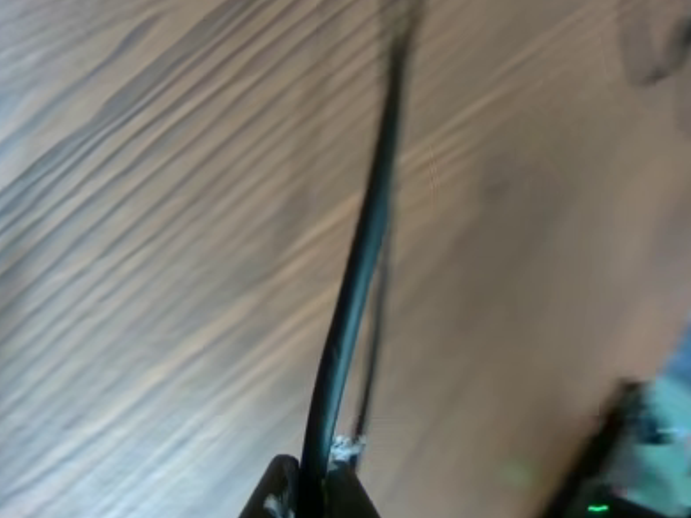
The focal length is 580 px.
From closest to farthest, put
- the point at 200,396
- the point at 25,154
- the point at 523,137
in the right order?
the point at 25,154, the point at 200,396, the point at 523,137

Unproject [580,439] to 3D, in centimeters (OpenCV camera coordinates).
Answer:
(21.8, 16.8, 53.7)

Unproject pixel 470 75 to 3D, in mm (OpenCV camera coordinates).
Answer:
(77, -113, 362)

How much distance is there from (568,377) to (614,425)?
110mm

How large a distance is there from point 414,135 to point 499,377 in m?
0.20

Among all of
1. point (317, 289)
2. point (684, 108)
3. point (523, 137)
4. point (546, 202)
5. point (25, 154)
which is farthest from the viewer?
point (684, 108)

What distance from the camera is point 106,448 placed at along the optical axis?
23.5cm

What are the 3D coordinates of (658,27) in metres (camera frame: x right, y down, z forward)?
(0.276, -0.205, 0.527)

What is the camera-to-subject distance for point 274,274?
0.28 m

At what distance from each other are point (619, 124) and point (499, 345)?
22.8cm

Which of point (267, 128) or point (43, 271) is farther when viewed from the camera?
point (267, 128)

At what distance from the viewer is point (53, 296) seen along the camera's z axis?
214 millimetres

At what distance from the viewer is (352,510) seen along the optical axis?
0.235 ft

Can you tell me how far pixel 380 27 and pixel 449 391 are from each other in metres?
0.23

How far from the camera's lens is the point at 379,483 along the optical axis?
0.35 m

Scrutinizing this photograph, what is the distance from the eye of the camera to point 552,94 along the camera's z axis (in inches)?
16.78

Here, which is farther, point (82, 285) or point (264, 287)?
point (264, 287)

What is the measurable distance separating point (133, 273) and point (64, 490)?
9.3cm

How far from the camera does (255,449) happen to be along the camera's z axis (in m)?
0.29

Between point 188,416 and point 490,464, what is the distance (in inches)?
10.67

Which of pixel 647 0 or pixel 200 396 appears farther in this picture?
pixel 647 0

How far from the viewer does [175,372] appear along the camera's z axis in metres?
0.25

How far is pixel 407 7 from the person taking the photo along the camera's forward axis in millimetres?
319
